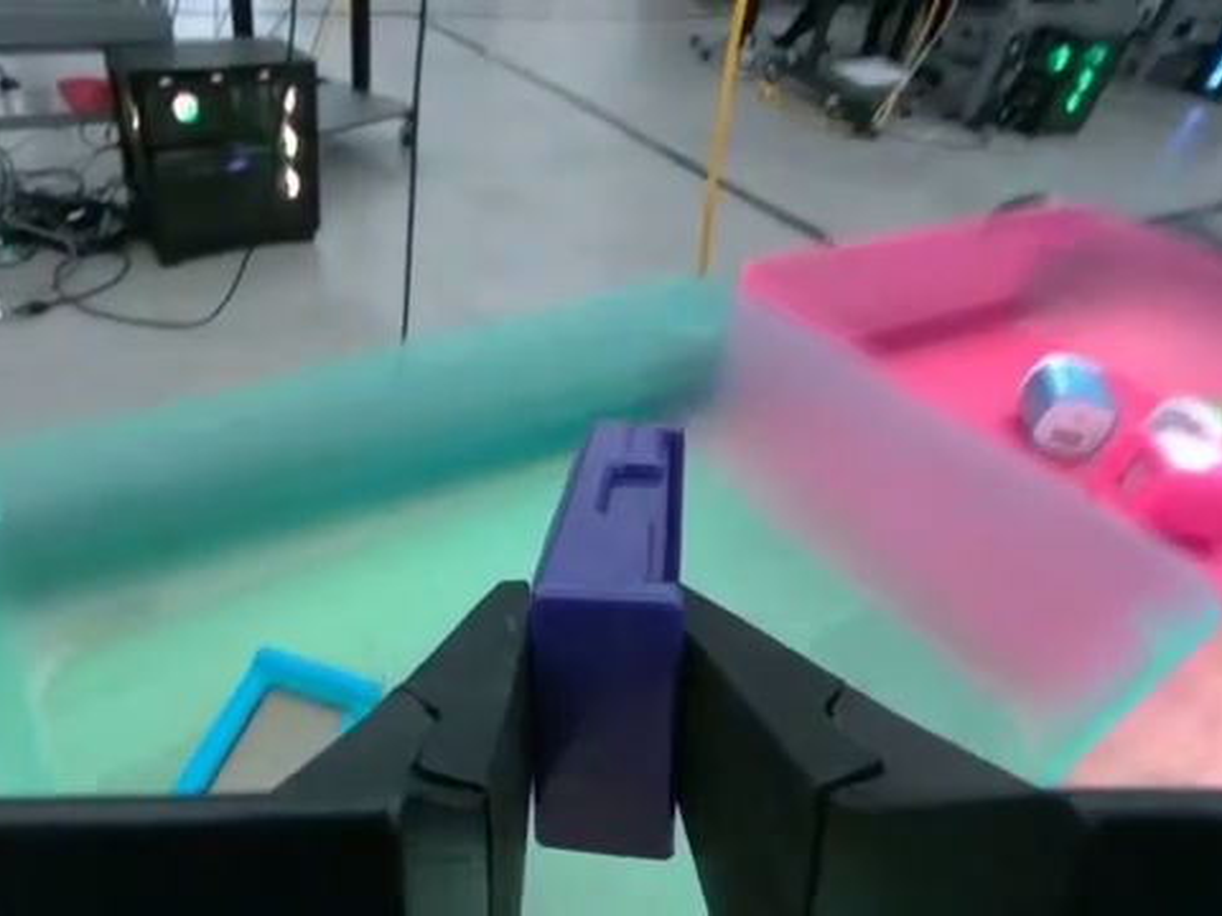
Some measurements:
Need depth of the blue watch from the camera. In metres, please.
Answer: 0.084 m
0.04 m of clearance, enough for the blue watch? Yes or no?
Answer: Yes
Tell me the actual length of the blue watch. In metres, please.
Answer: 0.058 m
